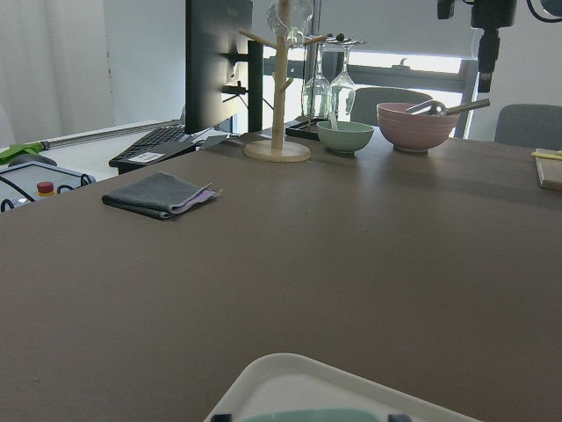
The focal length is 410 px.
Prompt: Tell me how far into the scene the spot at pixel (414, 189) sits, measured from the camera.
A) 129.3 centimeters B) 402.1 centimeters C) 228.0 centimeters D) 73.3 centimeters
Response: D)

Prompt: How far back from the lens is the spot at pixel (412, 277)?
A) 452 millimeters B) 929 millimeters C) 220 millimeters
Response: A)

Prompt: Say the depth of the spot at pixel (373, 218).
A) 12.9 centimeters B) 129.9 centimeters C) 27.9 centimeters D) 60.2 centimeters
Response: D)

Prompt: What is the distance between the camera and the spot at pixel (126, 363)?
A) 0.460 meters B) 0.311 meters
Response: B)

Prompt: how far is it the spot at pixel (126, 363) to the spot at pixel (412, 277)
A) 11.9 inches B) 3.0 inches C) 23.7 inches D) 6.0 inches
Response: A)

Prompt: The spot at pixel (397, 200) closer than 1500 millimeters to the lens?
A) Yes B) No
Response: A)

